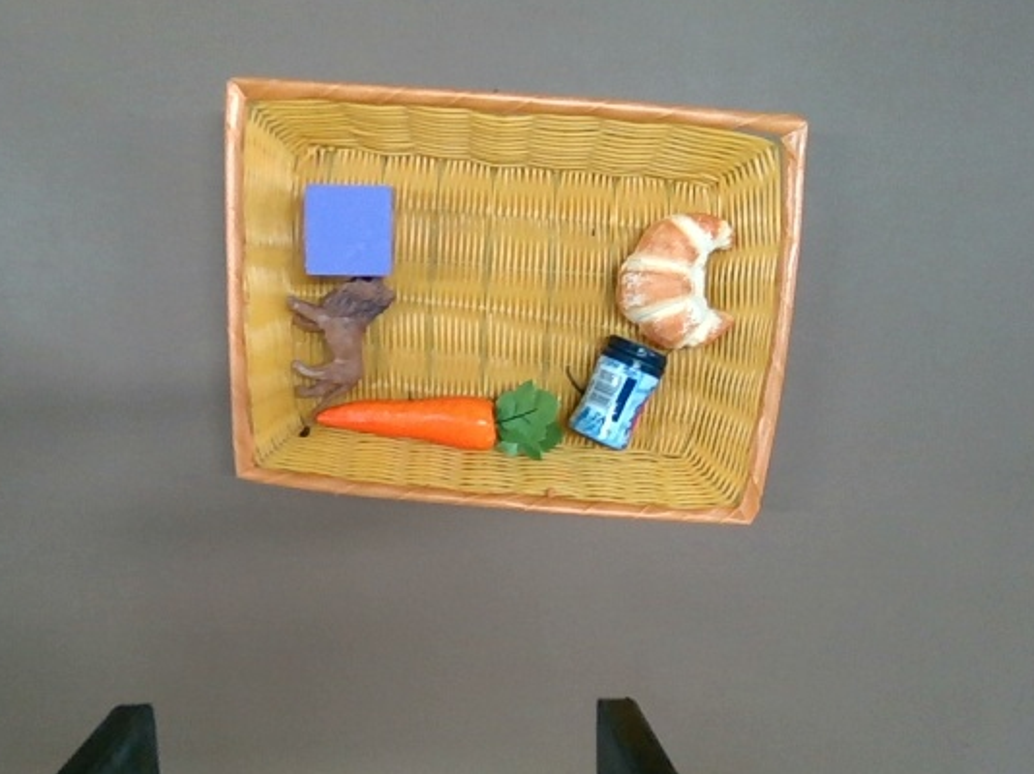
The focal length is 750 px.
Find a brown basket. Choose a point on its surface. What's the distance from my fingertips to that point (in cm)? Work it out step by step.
Where the fingertips would meet: at (379, 713), depth ≈ 16.4 cm
Brown basket: at (525, 194), depth ≈ 56.4 cm
Ahead = object depth − fingertip depth = 56.4 − 16.4 = 40.0 cm
Right of the fingertips ≈ 8.4 cm
Down from the fingertips ≈ -24.5 cm
Straight-line distance = √(ahead² + right² + down²) = √(40.0² + 8.4² + (-24.5)²) = 47.7 cm
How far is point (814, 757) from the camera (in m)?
0.654
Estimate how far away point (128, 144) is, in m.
0.575
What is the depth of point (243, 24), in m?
0.553
